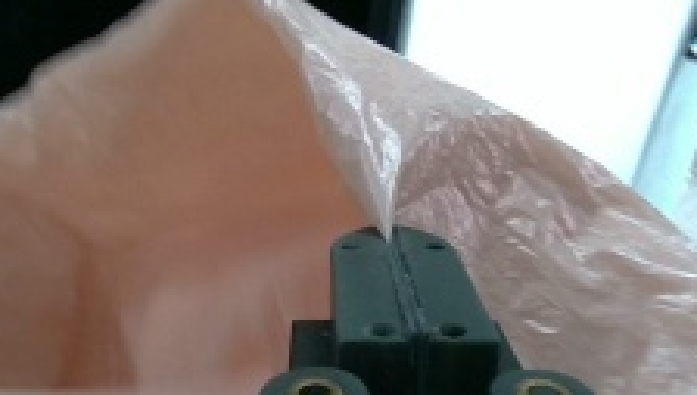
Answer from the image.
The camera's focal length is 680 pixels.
In this photo, of the spot at (440, 54) and the spot at (51, 45), the one closer to the camera is the spot at (51, 45).
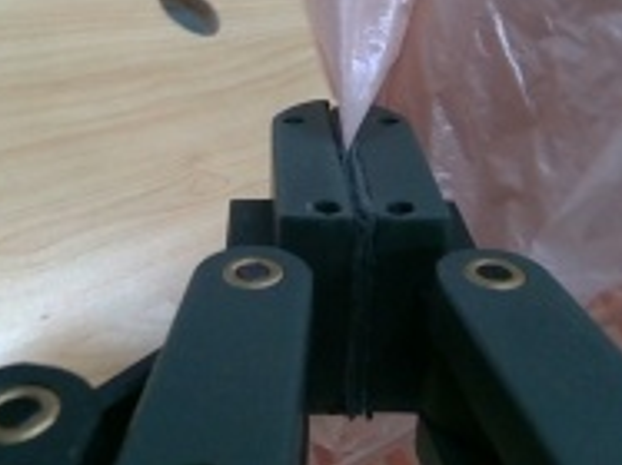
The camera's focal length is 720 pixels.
In this photo, of the spot at (397, 367) and the spot at (603, 131), the one closer to the camera is the spot at (397, 367).
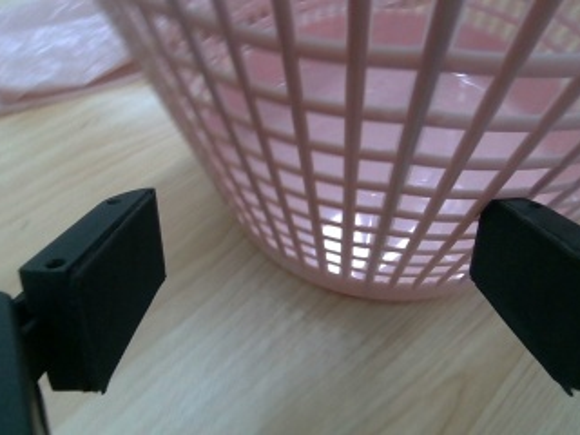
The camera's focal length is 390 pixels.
In this photo, of the spot at (28, 207) and the spot at (51, 412), the one closer to the camera is the spot at (51, 412).
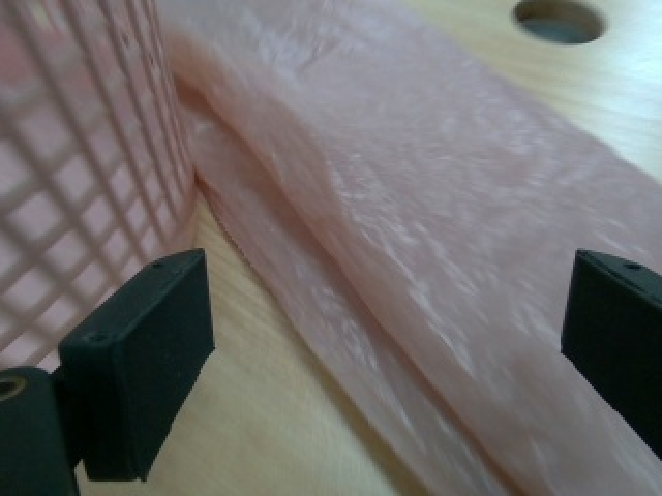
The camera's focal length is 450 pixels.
In this photo, of the spot at (137, 414) and the spot at (292, 375), the one closer to the camera is the spot at (137, 414).
